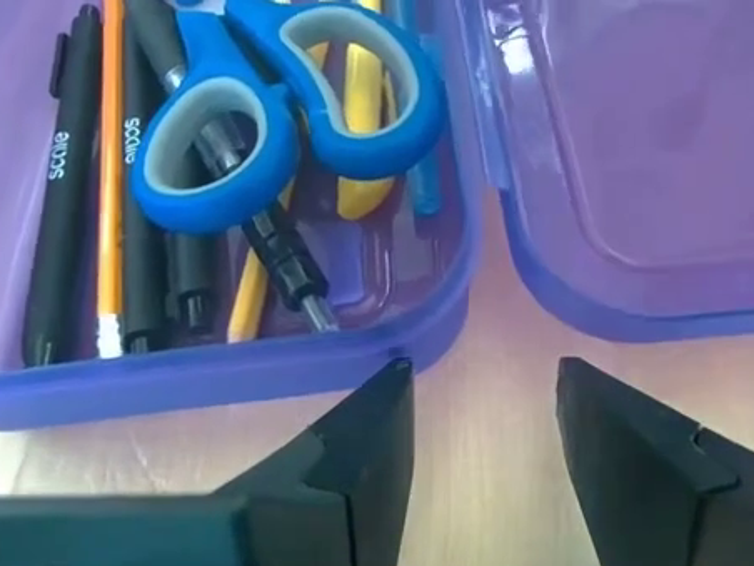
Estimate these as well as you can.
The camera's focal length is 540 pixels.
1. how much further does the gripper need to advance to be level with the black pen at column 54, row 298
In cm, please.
3.5 centimeters forward.
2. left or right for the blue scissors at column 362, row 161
Left, I think.
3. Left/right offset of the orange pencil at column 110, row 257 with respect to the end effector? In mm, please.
Looks like 98 millimeters to the left.
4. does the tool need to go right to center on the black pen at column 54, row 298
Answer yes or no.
No
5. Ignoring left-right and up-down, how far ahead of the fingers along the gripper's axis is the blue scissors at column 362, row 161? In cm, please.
Something like 2.7 centimeters.
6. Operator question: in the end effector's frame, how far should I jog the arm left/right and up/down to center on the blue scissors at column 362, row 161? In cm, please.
You'd move 2.8 centimeters to the left and 4.2 centimeters up.
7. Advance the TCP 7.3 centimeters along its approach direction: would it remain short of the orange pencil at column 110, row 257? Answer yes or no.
No
